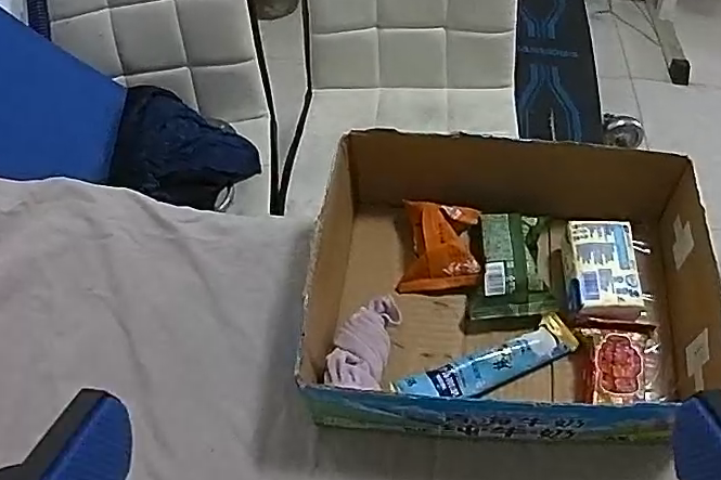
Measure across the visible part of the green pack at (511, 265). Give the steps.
Actual size ≈ 9.7 cm
Edge pixels: (511, 215), (511, 319)
Size in pixels = 319 - 215 = 104 px
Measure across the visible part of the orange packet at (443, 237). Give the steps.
Actual size ≈ 7.7 cm
Edge pixels: (438, 291), (447, 206)
Size in pixels = sqrt((447 - 438)^2 + (291 - 206)^2) = 85 px
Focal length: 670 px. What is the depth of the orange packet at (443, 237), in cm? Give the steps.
Depth = focal length * actual size / size in pixels = 670 * 7.7 / 85 = 60.7 cm
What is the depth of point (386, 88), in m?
1.24
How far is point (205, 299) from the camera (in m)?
0.60
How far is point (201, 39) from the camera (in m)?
1.08
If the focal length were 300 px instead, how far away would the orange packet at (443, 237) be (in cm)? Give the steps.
Depth = focal length * actual size / size in pixels = 300 * 7.7 / 85 = 27.2 cm
